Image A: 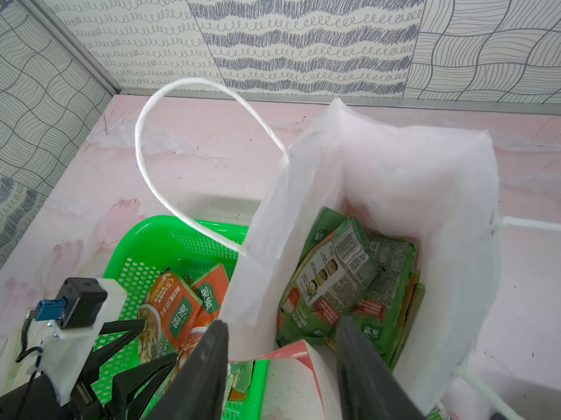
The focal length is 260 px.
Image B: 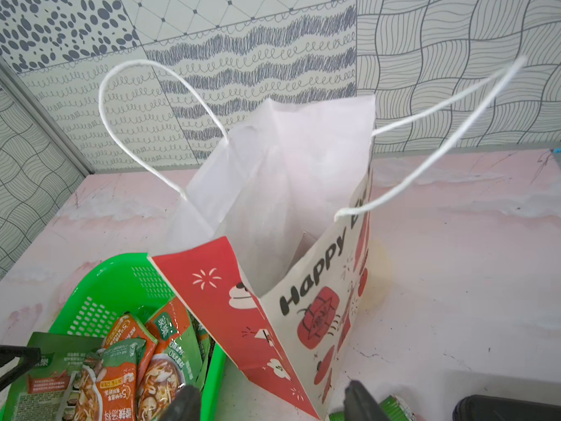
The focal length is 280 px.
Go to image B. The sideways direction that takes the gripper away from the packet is right.
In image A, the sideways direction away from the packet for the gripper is right.
